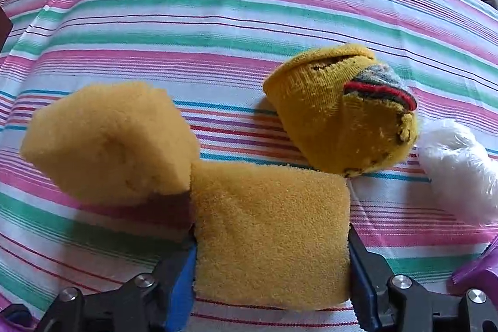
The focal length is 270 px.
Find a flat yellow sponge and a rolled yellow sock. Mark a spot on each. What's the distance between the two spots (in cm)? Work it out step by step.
Flat yellow sponge: pixel (271, 237), depth ≈ 9.5 cm
Rolled yellow sock: pixel (339, 109), depth ≈ 11.5 cm
Offset in the image plane ≈ 5.8 cm
Depth offset = 11.5 − 9.5 = 2.0 cm
Distance = √(offset in the image plane² + depth offset²) = √(5.8² + 2.0²) = 6.1 cm
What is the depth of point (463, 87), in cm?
18.2
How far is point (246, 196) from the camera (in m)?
0.10
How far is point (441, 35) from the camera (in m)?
0.21
